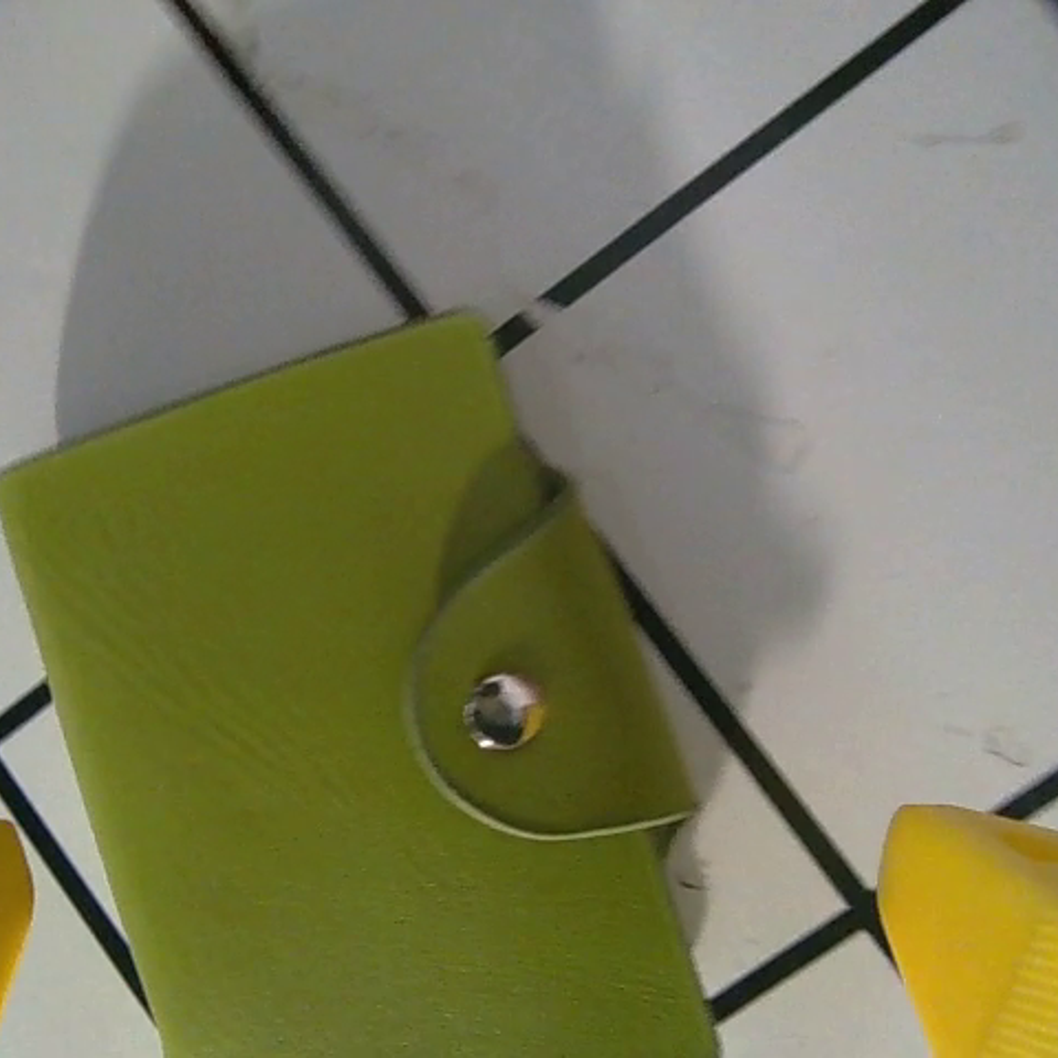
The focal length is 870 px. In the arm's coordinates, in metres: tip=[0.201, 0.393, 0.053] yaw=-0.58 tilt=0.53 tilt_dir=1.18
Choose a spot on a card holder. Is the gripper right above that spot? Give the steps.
Card holder: pixel (382, 781)
Where the gripper would land: (463, 812)
Error right in the image ≈ -0.011 m
Error up in the image ≈ 0.004 m
Image right, in the arm's axes = (cos(yaw), sin(yaw)) = (cos(-0.58), sin(-0.58)) = (0.836, -0.548)
Image up, in the arm's axes = (-sin(yaw), cos(yaw)) = (0.548, 0.836)
Move = error right · image right + error up · image up = -0.011 · (0.836, -0.548) + 0.004 · (0.548, 0.836) = (-0.007, 0.009) m
Goal = tip + move = (0.201, 0.393) + (-0.007, 0.009) = (0.194, 0.402) m
Length of the move = √((-0.007)² + 0.009²) = 0.011 m
Lined up (within 0.02 m)? 0.011 < 0.02, so yes
